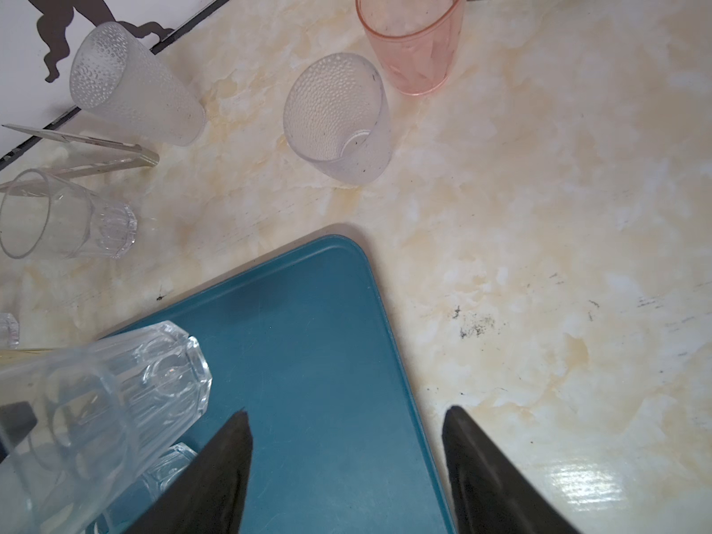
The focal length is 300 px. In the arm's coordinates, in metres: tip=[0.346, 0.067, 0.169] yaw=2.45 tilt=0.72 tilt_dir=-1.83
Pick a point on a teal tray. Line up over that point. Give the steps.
Teal tray: at (292, 329)
Where the gripper would land: (417, 361)
Error right in the image ≈ -0.114 m
Error up in the image ≈ 0.023 m
Image right, in the arm's axes = (cos(yaw), sin(yaw)) = (cos(2.45), sin(2.45)) = (-0.770, 0.638)
Image up, in the arm's axes = (-sin(yaw), cos(yaw)) = (-0.638, -0.770)
Move = error right × image right + error up × image up = -0.114 × (-0.770, 0.638) + 0.023 × (-0.638, -0.770) = (0.073, -0.090) m
Goal = tip + move = (0.346, 0.067) + (0.073, -0.090) = (0.419, -0.023) m
Distance to move = √(0.073² + (-0.090)²) = 0.116 m
Lined up before moving (within 0.02 m)? 0.116 ≥ 0.02, so no
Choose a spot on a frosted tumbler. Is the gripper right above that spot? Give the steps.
Frosted tumbler: at (125, 87)
Where the gripper would land: (417, 361)
Error right in the image ≈ -0.222 m
Error up in the image ≈ 0.211 m
Image right, in the arm's axes = (cos(yaw), sin(yaw)) = (cos(2.45), sin(2.45)) = (-0.770, 0.638)
Image up, in the arm's axes = (-sin(yaw), cos(yaw)) = (-0.638, -0.770)
Move = error right × image right + error up × image up = -0.222 × (-0.770, 0.638) + 0.211 × (-0.638, -0.770) = (0.036, -0.304) m
Goal = tip + move = (0.346, 0.067) + (0.036, -0.304) = (0.382, -0.237) m
Distance to move = √(0.036² + (-0.304)²) = 0.306 m
Lined up (within 0.02 m)? 0.306 ≥ 0.02, so no
